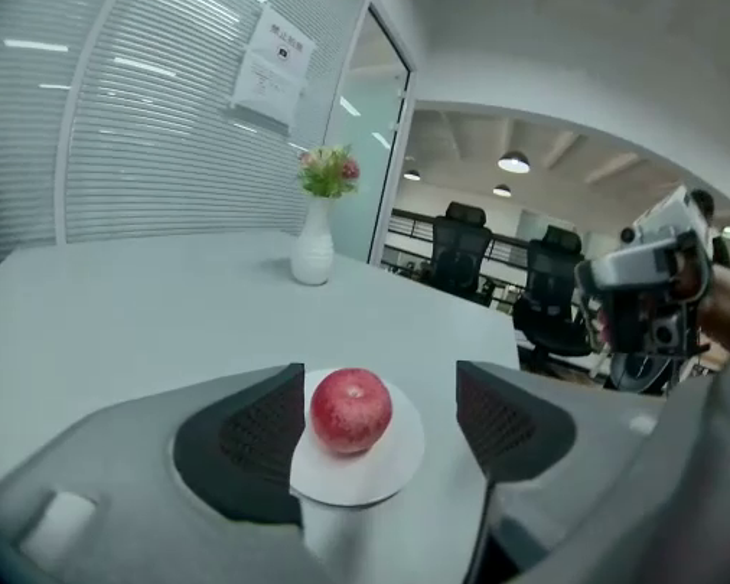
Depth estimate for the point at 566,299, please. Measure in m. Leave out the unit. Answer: 1.32
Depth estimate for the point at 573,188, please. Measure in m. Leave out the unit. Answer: 2.43
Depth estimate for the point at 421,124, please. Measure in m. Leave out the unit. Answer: 3.14
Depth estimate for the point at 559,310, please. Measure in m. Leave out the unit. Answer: 1.36
